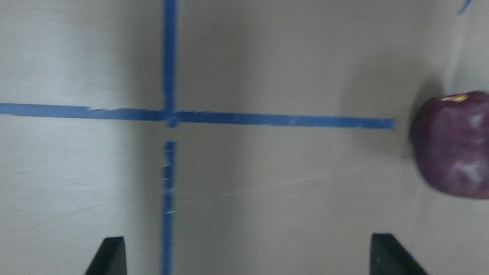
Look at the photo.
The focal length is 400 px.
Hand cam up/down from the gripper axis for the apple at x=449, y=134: up
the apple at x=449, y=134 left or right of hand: right
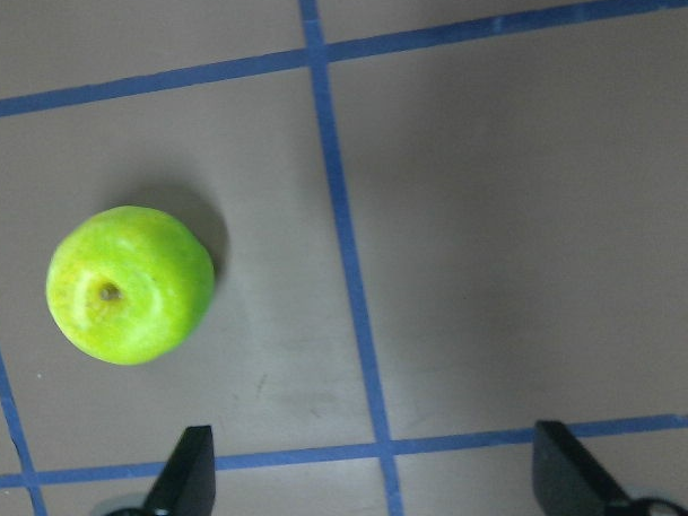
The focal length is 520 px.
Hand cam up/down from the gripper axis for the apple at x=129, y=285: up
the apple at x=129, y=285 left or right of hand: left
